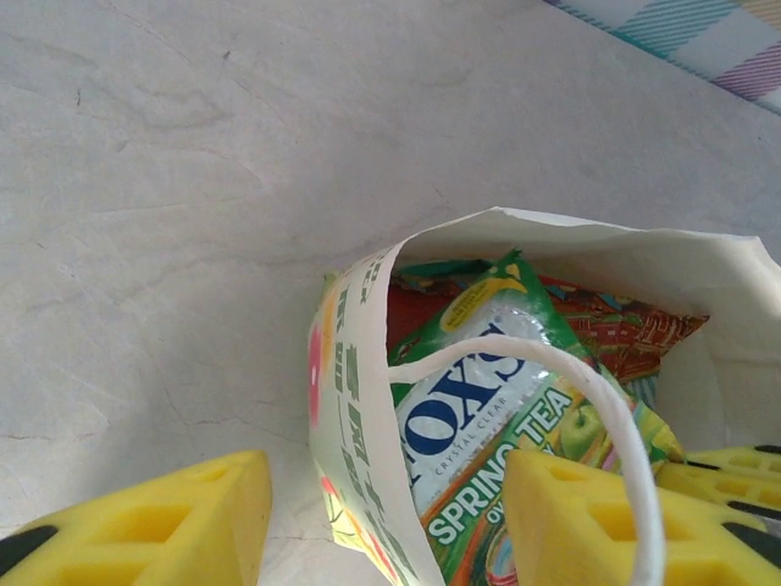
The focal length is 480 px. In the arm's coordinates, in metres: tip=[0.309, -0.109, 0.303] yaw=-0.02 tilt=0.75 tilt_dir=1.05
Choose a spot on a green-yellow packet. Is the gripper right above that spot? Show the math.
Green-yellow packet: pixel (488, 404)
Going straight down, the gripper lands at: (226, 411)
Gap right in the image ≈ 0.068 m
Gap up in the image ≈ 0.010 m
Image right, in the arm's axes = (cos(yaw), sin(yaw)) = (cos(-0.02), sin(-0.02)) = (1.000, -0.020)
Image up, in the arm's axes = (-sin(yaw), cos(yaw)) = (0.020, 1.000)
Move = gap right × image right + gap up × image up = 0.068 × (1.000, -0.020) + 0.010 × (0.020, 1.000) = (0.068, 0.009) m
Goal = tip + move = (0.309, -0.109) + (0.068, 0.009) = (0.377, -0.100) m
Distance to move = √(0.068² + 0.009²) = 0.069 m
Lined up (within 0.02 m)? 0.069 ≥ 0.02, so no
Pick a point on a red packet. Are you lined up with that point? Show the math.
Red packet: pixel (616, 327)
Going straight down, the gripper lands at: (226, 411)
Gap right in the image ≈ 0.158 m
Gap up in the image ≈ 0.044 m
Image right, in the arm's axes = (cos(yaw), sin(yaw)) = (cos(-0.02), sin(-0.02)) = (1.000, -0.020)
Image up, in the arm's axes = (-sin(yaw), cos(yaw)) = (0.020, 1.000)
Move = gap right × image right + gap up × image up = 0.158 × (1.000, -0.020) + 0.044 × (0.020, 1.000) = (0.159, 0.041) m
Goal = tip + move = (0.309, -0.109) + (0.159, 0.041) = (0.468, -0.068) m
Distance to move = √(0.159² + 0.041²) = 0.164 m
Lined up (within 0.02 m)? 0.164 ≥ 0.02, so no
